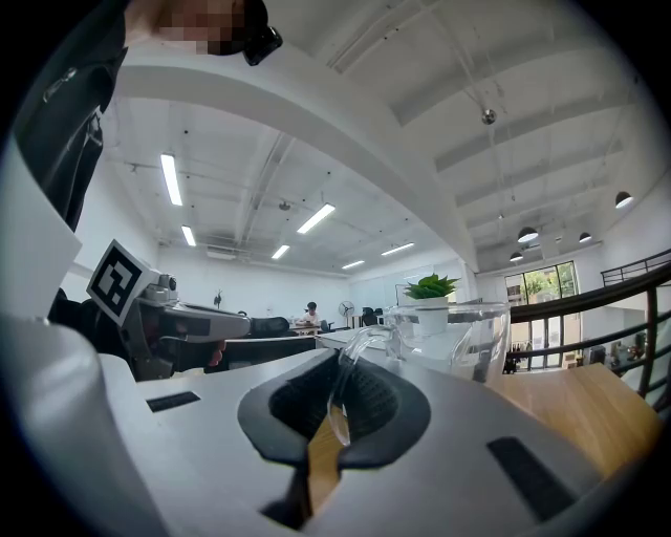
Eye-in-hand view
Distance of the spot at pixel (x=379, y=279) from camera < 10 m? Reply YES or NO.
YES.
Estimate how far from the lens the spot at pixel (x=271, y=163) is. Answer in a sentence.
The spot at pixel (x=271, y=163) sits 2.58 m from the camera.
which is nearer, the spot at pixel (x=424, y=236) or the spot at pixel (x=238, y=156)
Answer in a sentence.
In the comparison between the spot at pixel (x=424, y=236) and the spot at pixel (x=238, y=156), the closer to the camera is the spot at pixel (x=238, y=156).
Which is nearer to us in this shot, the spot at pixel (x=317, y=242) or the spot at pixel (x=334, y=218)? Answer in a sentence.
Between the spot at pixel (x=317, y=242) and the spot at pixel (x=334, y=218), the lens is nearest to the spot at pixel (x=334, y=218).
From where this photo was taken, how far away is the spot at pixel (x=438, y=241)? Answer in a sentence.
Relative to the camera, the spot at pixel (x=438, y=241) sits at a depth of 5.45 m.
